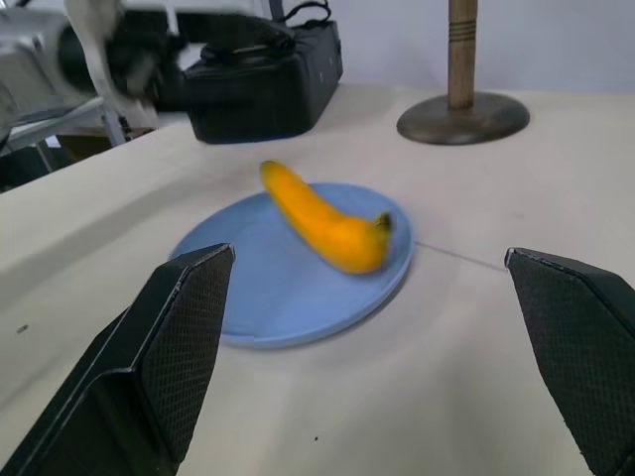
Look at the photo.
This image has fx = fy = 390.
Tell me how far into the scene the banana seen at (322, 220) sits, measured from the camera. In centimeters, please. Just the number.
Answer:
29
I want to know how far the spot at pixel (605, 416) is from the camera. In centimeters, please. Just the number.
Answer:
7
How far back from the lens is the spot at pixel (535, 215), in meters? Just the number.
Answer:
0.31
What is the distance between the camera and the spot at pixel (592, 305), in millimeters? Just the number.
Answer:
70
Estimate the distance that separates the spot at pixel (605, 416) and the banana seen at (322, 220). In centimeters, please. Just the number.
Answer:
23
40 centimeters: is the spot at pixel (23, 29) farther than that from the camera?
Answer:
no
